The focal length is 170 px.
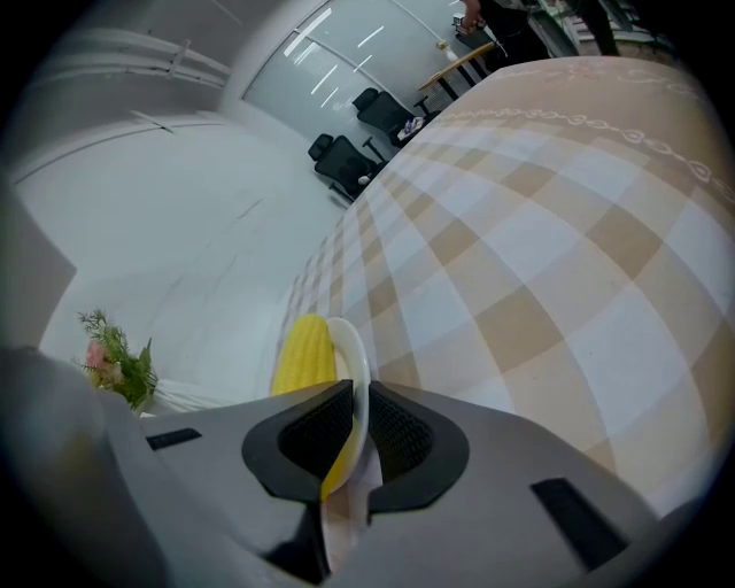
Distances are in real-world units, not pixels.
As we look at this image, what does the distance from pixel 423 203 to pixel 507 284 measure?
118 mm

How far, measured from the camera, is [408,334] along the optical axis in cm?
10.5

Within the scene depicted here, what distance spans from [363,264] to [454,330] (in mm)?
131

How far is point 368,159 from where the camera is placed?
1.645 m

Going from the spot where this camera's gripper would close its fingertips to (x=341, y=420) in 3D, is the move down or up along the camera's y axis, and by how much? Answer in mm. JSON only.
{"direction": "down", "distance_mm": 20}

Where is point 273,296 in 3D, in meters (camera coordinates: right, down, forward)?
(-0.320, 0.002, 0.572)

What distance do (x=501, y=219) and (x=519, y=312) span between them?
0.058 metres

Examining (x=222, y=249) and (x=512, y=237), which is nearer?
(x=512, y=237)

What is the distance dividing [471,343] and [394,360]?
48 mm

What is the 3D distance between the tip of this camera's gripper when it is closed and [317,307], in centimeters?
16.1

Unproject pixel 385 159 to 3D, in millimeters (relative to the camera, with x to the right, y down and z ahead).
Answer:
(263, -1749, 1863)

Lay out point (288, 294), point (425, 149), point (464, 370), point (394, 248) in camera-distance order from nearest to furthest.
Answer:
point (464, 370)
point (394, 248)
point (425, 149)
point (288, 294)

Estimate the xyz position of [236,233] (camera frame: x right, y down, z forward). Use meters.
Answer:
(-0.525, -0.256, 0.591)

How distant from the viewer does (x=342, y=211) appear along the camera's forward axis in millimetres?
1667

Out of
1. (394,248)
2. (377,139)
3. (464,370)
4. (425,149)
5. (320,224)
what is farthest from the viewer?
(377,139)

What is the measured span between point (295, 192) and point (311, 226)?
44.7 centimetres

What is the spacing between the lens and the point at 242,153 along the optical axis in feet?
3.248

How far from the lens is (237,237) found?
1.926 ft

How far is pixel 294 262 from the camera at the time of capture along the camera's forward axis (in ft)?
2.454

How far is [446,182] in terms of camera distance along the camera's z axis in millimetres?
137

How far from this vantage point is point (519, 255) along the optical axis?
6.8 centimetres

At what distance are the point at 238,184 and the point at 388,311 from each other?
117.3 centimetres

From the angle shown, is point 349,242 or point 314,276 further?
point 314,276

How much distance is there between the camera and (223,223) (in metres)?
0.568

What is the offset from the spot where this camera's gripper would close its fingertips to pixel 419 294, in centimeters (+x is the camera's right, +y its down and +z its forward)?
(4.4, -5.4, 0.5)

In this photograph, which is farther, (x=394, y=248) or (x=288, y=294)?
(x=288, y=294)

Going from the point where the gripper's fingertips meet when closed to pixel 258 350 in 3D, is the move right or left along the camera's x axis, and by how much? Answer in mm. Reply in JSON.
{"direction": "left", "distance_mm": 290}
